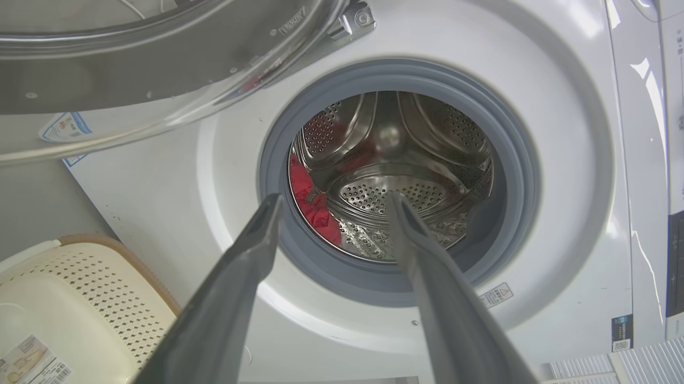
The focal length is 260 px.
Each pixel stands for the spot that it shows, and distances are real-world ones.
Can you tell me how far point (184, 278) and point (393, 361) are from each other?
1.251ft

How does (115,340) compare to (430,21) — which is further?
(115,340)

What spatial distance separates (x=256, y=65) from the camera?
29.7 cm

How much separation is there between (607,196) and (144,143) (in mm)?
566

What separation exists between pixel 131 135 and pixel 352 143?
47.7cm

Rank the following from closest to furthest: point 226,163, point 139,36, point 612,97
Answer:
point 139,36
point 612,97
point 226,163

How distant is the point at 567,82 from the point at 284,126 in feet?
0.984

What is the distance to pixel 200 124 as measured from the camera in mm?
333

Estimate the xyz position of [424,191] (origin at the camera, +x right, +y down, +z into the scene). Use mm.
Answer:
(236, 18, 733)

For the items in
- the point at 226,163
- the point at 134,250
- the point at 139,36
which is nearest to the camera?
the point at 139,36

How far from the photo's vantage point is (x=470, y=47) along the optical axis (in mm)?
257

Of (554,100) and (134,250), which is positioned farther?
(134,250)

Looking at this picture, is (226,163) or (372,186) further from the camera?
(372,186)

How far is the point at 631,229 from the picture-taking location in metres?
0.269

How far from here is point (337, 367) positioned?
0.460m

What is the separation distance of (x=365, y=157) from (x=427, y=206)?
23.0 cm

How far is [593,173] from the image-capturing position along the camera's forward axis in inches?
10.49

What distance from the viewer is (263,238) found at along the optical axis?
0.086 metres

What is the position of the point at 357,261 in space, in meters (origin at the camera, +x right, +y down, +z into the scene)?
(0.032, 0.137, 0.469)

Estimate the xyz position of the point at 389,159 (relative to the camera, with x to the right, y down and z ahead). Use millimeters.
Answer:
(135, -69, 711)

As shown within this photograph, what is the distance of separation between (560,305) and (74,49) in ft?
1.729

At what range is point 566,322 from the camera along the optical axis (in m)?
0.328

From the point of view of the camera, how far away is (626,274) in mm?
289
